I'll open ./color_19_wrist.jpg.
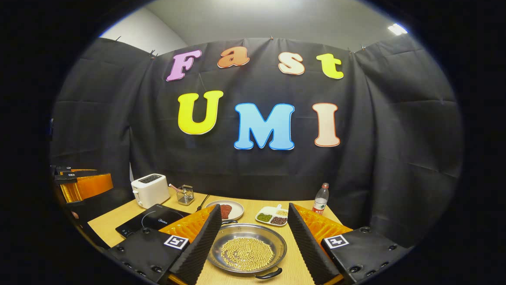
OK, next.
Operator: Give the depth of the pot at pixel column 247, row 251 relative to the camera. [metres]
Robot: 0.360 m
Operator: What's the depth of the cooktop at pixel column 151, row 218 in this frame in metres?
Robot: 0.383 m
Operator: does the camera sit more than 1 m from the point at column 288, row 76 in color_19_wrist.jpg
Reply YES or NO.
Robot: NO
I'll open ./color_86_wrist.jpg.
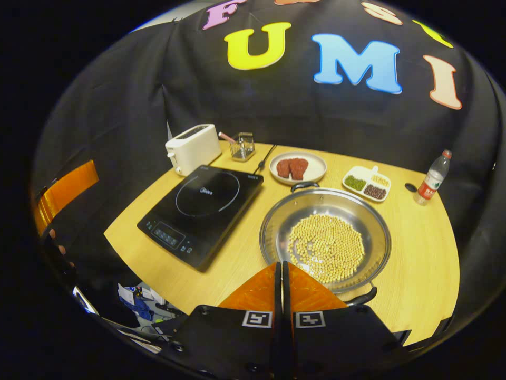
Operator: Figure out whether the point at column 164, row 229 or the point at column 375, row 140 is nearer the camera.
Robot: The point at column 164, row 229
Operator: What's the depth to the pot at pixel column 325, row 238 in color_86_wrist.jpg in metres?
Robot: 0.363 m
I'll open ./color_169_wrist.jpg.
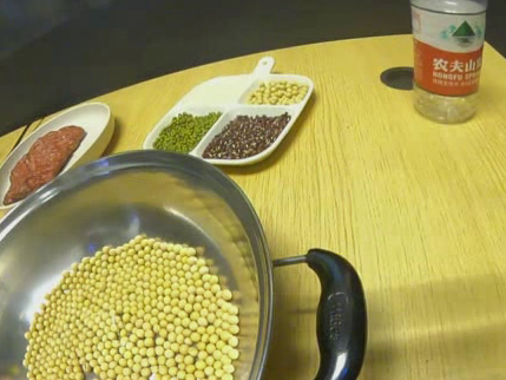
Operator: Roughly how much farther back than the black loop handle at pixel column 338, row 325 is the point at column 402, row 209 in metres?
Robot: 0.118 m
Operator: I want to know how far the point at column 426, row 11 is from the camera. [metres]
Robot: 0.248 m
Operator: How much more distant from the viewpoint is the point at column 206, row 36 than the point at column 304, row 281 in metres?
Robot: 0.303 m
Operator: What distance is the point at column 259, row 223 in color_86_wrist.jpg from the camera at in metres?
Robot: 0.432 m
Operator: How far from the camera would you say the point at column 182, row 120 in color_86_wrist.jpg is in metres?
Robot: 0.846 m
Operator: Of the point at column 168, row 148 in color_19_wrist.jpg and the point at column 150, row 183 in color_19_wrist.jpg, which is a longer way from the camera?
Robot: The point at column 168, row 148 in color_19_wrist.jpg
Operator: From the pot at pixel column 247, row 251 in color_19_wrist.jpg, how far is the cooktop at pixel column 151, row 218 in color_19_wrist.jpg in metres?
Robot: 0.415 m
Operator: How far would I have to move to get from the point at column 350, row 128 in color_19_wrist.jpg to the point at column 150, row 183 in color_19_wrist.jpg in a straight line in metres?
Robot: 1.210 m
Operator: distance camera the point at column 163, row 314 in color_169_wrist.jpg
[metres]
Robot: 0.244 m
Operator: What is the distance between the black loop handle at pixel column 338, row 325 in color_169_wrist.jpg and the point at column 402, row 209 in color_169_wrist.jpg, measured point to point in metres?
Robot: 0.147 m
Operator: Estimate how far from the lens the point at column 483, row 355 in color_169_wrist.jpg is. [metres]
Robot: 0.166 m
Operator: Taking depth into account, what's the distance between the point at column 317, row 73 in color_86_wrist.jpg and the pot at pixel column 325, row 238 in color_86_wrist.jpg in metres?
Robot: 0.666 m
